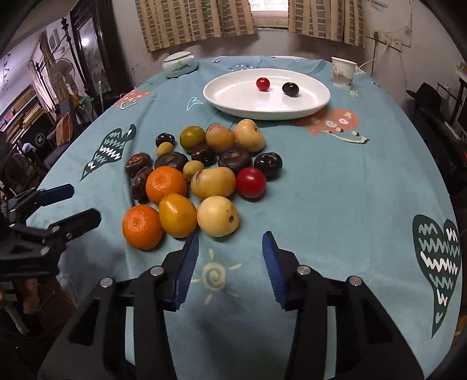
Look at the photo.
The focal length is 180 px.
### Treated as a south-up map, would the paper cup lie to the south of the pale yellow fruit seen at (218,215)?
Yes.

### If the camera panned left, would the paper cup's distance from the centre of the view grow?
Yes.

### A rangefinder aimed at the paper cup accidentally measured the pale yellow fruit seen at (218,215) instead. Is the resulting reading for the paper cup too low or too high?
Too low.

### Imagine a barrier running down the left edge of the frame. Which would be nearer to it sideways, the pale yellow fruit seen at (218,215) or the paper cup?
The pale yellow fruit.

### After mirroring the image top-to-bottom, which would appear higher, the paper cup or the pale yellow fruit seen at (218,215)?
The pale yellow fruit.

